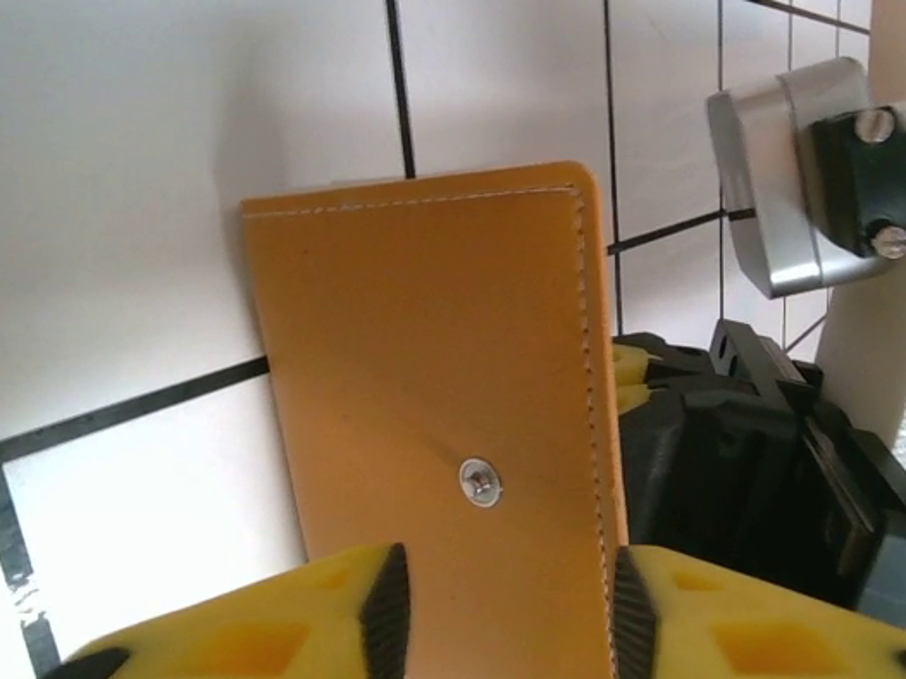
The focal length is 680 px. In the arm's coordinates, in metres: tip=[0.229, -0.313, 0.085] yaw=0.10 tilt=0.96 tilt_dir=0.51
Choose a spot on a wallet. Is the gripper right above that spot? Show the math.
Wallet: pixel (433, 323)
Spot straight below the gripper: (218, 466)
Gap right in the picture ≈ 0.013 m
Gap up in the picture ≈ 0.032 m
Picture right, in the arm's axes = (cos(yaw), sin(yaw)) = (cos(0.10), sin(0.10)) = (0.995, 0.100)
Picture up, in the arm's axes = (-sin(yaw), cos(yaw)) = (-0.100, 0.995)
Move = gap right · picture right + gap up · picture up = 0.013 · (0.995, 0.100) + 0.032 · (-0.100, 0.995) = (0.010, 0.033) m
New position = tip + move = (0.229, -0.313) + (0.010, 0.033) = (0.239, -0.280) m
Distance to move = √(0.010² + 0.033²) = 0.034 m
Lined up (within 0.02 m)? 0.034 ≥ 0.02, so no
